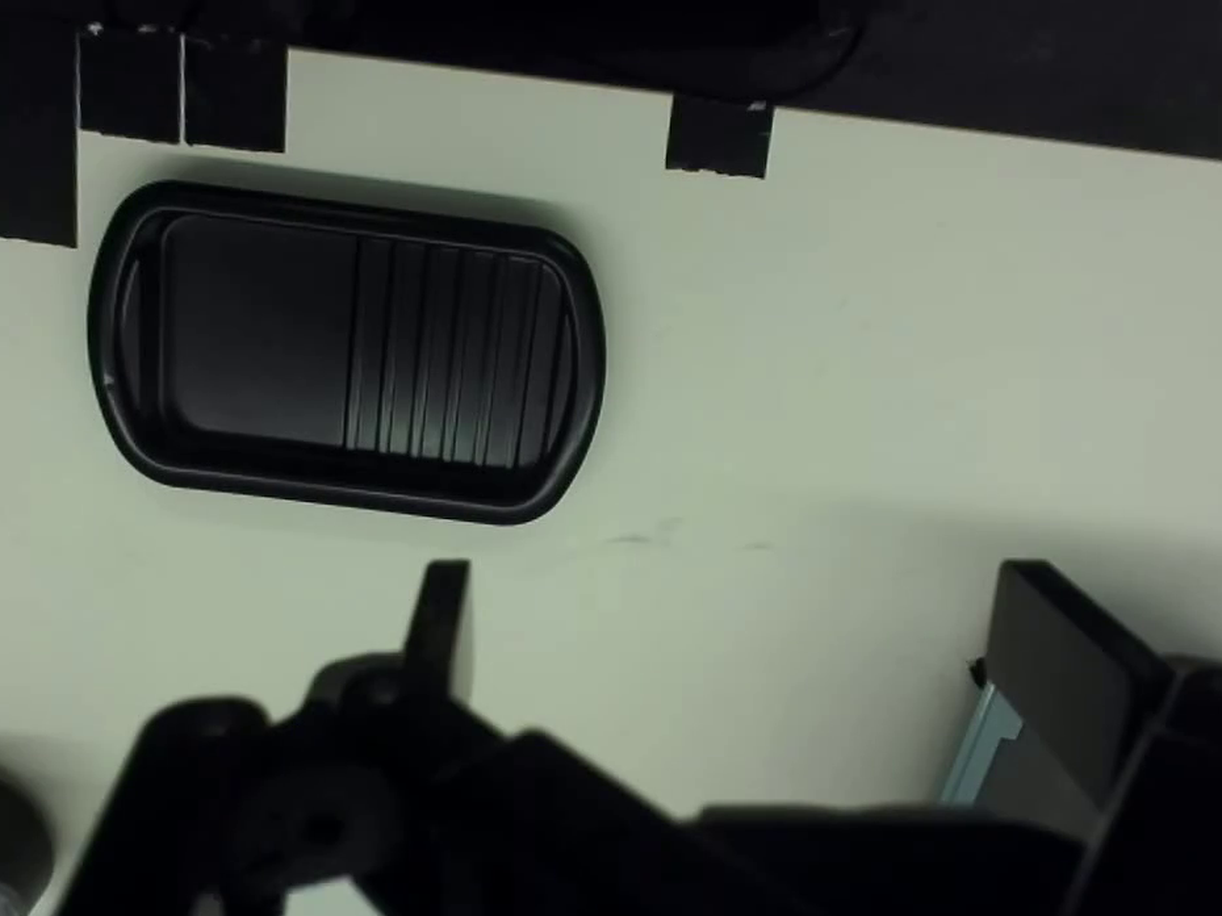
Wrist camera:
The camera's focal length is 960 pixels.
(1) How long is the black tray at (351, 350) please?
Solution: 259 millimetres
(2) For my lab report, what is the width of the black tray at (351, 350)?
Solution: 153 millimetres
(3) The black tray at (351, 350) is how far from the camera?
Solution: 505 millimetres
